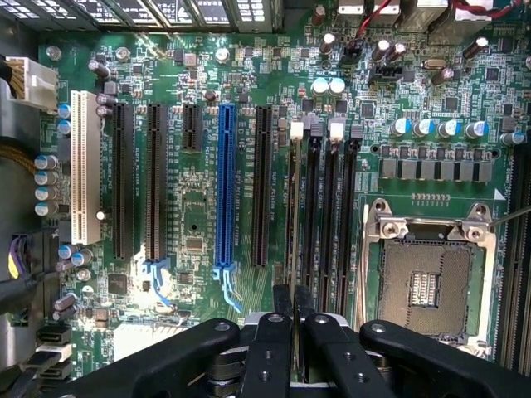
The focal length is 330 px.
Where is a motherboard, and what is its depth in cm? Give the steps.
Position in the image: (233, 165)
Edge pixels: (44, 199), (511, 180)
Apparent size = √((511 - 44)² + (199 - 180)²) = 467 px
Real size ≈ 26.8 cm
Distance from the camera = focal length · real size / apparent size = 330 · 26.8 / 467 = 18.9 cm
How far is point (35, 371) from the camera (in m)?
0.184
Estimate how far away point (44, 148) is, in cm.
19.3
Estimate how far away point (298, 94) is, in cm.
18.3
